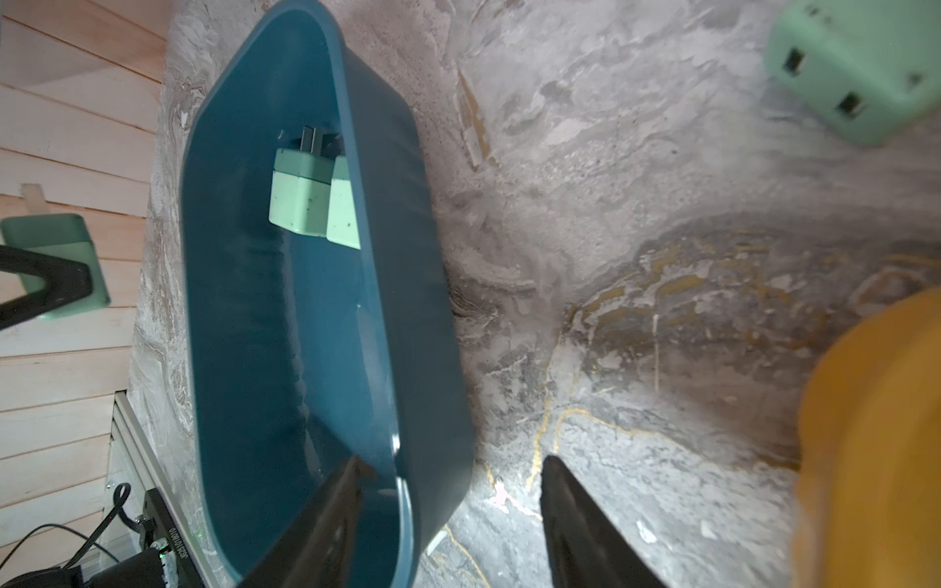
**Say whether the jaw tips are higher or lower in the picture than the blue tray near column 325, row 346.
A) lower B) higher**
A) lower

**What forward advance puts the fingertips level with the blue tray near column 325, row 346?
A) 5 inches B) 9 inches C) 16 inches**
A) 5 inches

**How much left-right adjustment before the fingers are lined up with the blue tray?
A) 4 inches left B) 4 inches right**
A) 4 inches left

